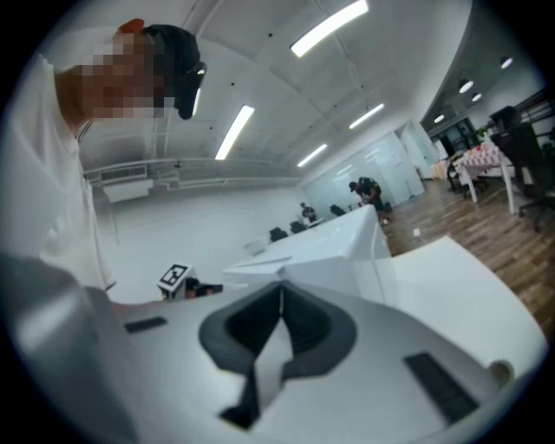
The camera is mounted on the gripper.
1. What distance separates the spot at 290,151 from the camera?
16.2 feet
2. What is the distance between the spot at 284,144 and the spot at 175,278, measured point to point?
17.2 feet
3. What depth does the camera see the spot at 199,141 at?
8.6 feet
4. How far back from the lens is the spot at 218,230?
10.4 feet
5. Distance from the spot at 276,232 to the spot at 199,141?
10.1 feet
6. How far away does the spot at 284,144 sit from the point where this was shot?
14.9 feet
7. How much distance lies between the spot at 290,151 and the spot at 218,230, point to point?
13.1 feet
